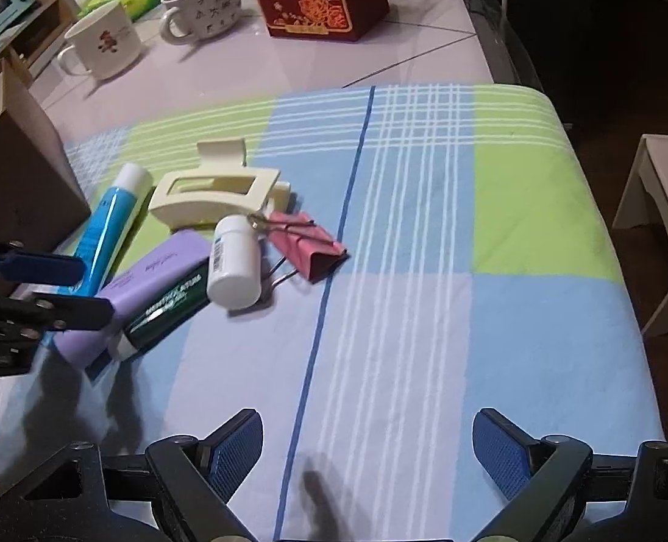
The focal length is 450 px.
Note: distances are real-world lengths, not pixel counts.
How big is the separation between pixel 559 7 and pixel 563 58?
6.42 inches

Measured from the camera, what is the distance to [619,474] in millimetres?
74

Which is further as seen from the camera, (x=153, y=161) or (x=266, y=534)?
(x=153, y=161)

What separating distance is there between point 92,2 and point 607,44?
1841 millimetres

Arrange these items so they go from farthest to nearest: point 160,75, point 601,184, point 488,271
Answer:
1. point 601,184
2. point 160,75
3. point 488,271

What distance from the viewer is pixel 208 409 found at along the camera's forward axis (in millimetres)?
213

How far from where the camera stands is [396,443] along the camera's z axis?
182 mm

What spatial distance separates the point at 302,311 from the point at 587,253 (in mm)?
150

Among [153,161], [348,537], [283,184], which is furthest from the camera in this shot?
[153,161]

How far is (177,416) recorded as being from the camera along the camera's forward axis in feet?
0.70

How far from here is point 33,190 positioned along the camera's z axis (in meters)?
0.29

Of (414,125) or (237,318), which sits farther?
(414,125)

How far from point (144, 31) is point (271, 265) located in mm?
546

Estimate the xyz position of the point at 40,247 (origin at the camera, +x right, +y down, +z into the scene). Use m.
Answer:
(-0.238, -0.023, 0.314)

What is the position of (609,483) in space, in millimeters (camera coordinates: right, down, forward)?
(58, 44, 75)

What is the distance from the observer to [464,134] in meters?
0.27

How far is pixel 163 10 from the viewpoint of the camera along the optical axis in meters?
0.61

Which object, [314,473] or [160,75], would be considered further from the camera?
[160,75]

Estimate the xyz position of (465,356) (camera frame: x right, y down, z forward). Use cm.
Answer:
(5.9, 3.8, 19.6)

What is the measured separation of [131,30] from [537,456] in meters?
0.60

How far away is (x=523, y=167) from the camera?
24.8cm

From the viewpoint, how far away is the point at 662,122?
1190mm

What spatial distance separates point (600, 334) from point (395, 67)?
0.26m
